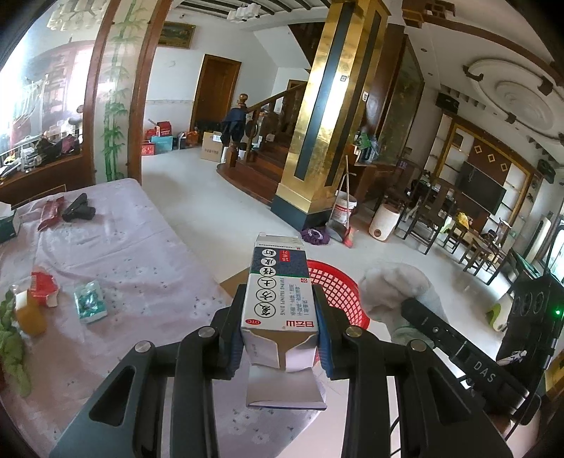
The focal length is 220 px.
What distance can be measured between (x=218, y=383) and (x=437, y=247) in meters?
3.727

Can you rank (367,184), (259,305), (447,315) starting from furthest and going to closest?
(367,184), (447,315), (259,305)

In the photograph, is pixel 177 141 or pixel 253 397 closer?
pixel 253 397

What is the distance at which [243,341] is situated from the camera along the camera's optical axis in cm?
8.3

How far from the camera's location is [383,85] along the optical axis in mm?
2096

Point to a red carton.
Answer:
(44,287)

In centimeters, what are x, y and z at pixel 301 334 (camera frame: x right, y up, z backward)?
(0.9, -4.1, -8.1)

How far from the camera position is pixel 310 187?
1.988m

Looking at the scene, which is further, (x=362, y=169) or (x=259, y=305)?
(x=362, y=169)

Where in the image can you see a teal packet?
(90, 301)

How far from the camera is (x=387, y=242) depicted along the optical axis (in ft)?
8.202

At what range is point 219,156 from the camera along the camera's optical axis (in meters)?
3.326

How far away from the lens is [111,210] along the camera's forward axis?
1.560 ft

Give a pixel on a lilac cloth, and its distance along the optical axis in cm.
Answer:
(123,254), 36.9 cm

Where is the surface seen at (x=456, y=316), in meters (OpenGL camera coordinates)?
(1.837, -0.859, -1.592)

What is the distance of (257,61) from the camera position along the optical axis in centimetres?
407.0

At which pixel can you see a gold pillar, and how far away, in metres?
(317, 141), 1.784 metres

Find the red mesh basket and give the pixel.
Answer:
(335, 292)

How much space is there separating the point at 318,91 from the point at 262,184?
1389 mm

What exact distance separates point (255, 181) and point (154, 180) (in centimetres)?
137.1

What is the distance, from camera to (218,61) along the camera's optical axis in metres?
3.504

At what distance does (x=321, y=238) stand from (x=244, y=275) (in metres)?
1.556
